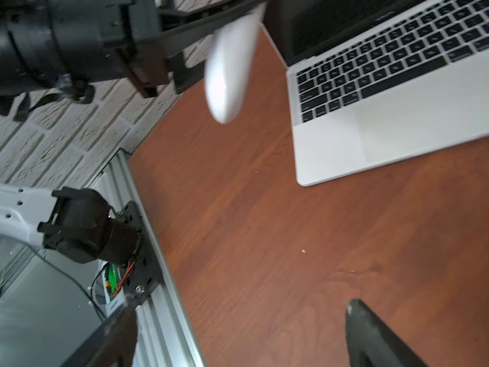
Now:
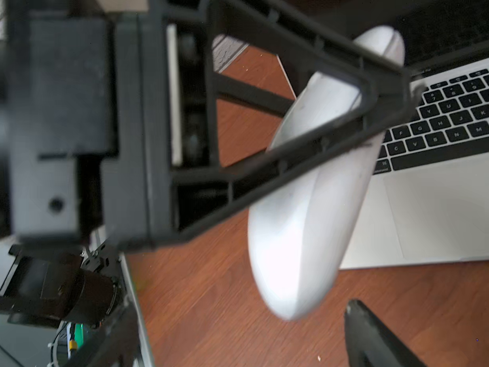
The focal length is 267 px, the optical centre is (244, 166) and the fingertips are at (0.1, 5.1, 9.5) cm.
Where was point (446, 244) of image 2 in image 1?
[400, 144]
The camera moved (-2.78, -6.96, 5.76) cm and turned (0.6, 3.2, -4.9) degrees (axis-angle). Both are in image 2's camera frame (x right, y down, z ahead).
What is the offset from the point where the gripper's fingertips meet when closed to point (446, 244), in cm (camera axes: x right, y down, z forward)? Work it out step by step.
Same point in image 1: (400, 144)
Lens distortion: small, but non-square pixels can throw off triangulation
Estimated depth ≈ 24.3 cm
Right of the camera ≈ 18.6 cm
Down from the camera ≈ 6.6 cm
Offset = (right, down, depth) - fingertips = (18.6, 6.6, 24.3) - (0.1, 5.1, 9.5) = (18.5, 1.5, 14.8) cm
If I closed now, would that point be between the fingertips? no
